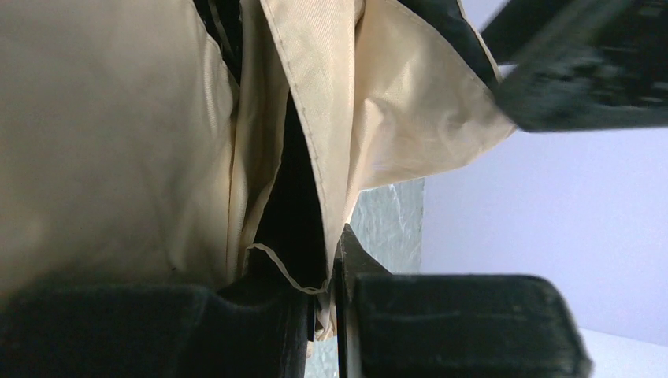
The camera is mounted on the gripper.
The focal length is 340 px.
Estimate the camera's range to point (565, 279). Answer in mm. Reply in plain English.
The z-distance from the camera to point (565, 279) is 702 mm.
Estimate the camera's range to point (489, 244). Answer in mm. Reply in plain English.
The z-distance from the camera to point (489, 244) is 744 mm.
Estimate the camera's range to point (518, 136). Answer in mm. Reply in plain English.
The z-distance from the camera to point (518, 136) is 637 mm.
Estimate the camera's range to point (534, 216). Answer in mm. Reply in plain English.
The z-distance from the camera to point (534, 216) is 682 mm.
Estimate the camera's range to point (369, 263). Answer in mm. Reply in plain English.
The z-distance from the camera to point (369, 263) is 99 mm.
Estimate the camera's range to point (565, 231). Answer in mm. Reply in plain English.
The z-distance from the camera to point (565, 231) is 666 mm.
